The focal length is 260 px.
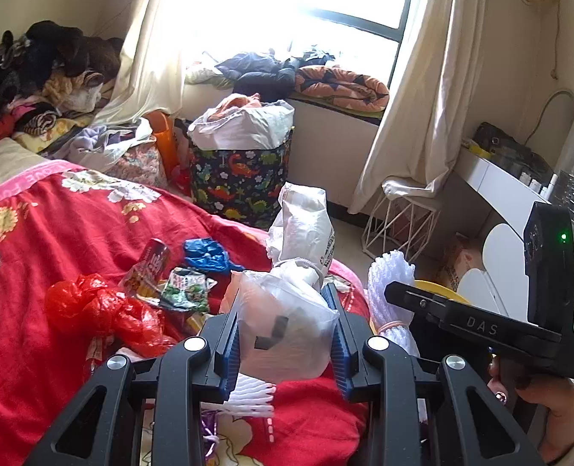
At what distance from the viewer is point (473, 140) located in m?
1.151

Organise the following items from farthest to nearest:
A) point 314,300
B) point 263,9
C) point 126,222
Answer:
point 263,9
point 126,222
point 314,300

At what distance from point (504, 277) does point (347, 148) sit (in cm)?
108.4

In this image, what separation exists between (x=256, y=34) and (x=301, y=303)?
238.9 cm

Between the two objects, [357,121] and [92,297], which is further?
[357,121]

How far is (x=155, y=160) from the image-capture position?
130.8 centimetres

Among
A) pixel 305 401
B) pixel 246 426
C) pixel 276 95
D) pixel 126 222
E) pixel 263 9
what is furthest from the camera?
pixel 263 9

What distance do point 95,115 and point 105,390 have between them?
1728mm

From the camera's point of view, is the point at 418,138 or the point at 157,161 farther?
the point at 157,161

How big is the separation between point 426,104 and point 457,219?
28.06 inches

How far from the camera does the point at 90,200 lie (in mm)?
389

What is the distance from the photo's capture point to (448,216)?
1.344 m

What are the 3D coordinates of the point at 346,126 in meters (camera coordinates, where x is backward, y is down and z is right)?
(-1.369, -0.599, 0.336)

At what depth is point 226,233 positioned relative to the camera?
38.1 centimetres

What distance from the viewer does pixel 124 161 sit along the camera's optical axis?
1079 millimetres

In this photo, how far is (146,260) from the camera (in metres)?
0.257

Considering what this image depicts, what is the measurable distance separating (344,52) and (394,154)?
3.784 feet

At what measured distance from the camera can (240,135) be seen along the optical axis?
3.504 ft

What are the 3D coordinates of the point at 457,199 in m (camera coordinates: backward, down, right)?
(-1.293, -0.196, 0.997)

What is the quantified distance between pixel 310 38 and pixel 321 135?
1.080 meters

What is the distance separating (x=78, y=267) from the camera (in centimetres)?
26.7

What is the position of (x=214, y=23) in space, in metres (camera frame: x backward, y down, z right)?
(-1.691, -1.845, -0.628)

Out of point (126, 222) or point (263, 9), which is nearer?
point (126, 222)
